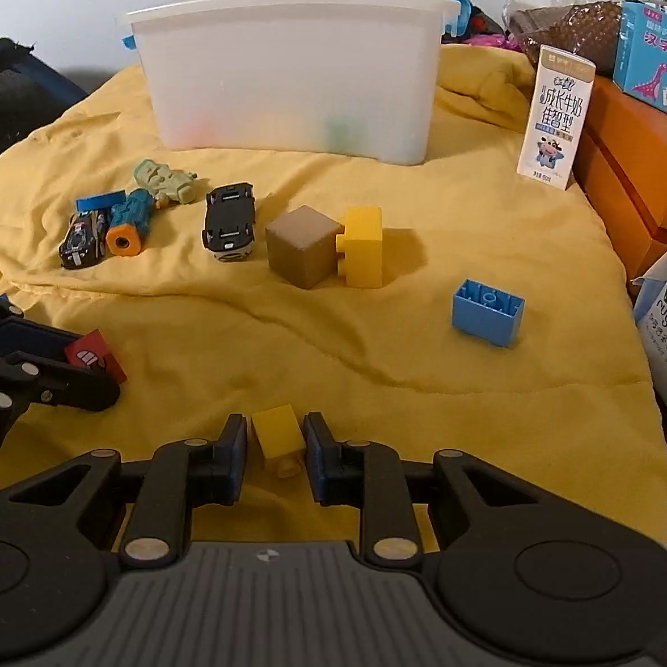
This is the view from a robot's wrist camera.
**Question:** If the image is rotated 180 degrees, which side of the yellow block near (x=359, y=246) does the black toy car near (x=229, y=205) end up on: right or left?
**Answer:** right

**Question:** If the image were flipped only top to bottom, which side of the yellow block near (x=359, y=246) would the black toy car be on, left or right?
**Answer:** left

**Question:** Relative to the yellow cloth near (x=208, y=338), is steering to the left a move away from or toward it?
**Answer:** toward

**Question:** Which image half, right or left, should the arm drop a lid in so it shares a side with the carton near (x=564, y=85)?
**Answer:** right

